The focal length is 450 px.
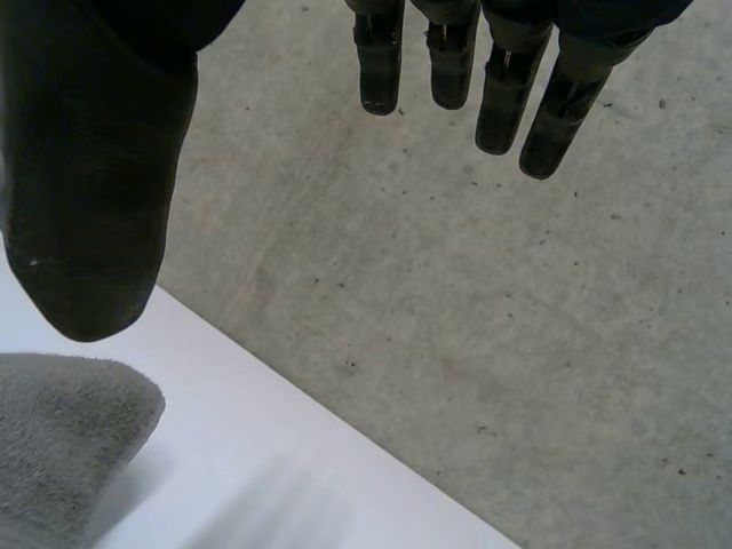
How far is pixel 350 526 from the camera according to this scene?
510 millimetres

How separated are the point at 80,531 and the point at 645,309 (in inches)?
24.68

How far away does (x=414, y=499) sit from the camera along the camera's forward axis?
23.47 inches

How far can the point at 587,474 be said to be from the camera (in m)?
0.598

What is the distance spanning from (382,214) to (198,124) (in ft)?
1.096

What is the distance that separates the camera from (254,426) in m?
0.565

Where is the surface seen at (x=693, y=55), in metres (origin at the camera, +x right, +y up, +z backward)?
(0.417, 0.271, -0.561)

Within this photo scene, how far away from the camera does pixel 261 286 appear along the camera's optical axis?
69.5cm

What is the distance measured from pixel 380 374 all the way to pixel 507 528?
0.901 feet

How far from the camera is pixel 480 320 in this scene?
0.625m

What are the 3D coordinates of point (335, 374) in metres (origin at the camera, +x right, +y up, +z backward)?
(-0.039, -0.155, -0.672)

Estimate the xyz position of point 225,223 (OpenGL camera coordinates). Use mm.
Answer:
(-213, 74, -706)

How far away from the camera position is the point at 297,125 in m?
0.678

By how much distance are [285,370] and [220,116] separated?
409 millimetres

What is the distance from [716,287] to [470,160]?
1.142ft

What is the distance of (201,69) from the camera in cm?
71.2

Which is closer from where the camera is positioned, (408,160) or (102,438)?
(102,438)

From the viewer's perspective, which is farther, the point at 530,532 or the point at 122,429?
the point at 530,532

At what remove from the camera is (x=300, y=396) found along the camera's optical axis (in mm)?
664

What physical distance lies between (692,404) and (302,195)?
0.595 metres
